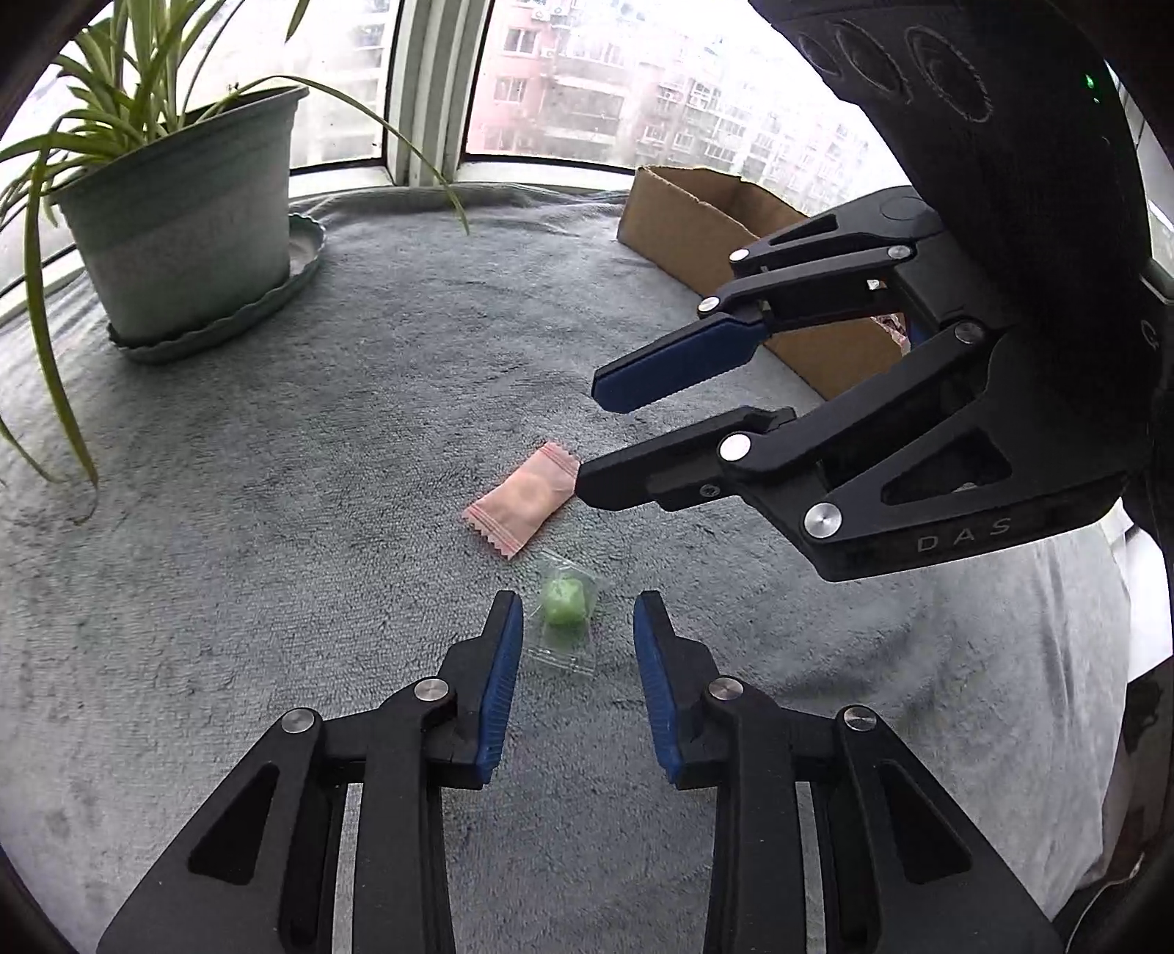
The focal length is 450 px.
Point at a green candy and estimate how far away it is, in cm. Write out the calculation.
Pixel: (564, 601)
Edges: (561, 577), (566, 625)
Span in pixels = sqrt((566 - 561)**2 + (625 - 577)**2) = 48 px
Physical span ~ 1.4 cm
Distance = focal length * physical span / span in pixels = 450 * 1.4 / 48 = 13.1 cm
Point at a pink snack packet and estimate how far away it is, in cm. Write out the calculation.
Pixel: (519, 505)
Edges: (507, 477), (549, 516)
Span in pixels = sqrt((549 - 507)**2 + (516 - 477)**2) = 57 px
Physical span ~ 2.0 cm
Distance = focal length * physical span / span in pixels = 450 * 2.0 / 57 = 15.8 cm
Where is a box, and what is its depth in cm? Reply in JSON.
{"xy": [682, 220], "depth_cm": 25.3}
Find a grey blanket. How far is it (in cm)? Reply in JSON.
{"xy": [275, 548], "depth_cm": 12.5}
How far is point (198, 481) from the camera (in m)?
0.128
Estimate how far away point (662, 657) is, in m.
0.089
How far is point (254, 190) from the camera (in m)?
0.132
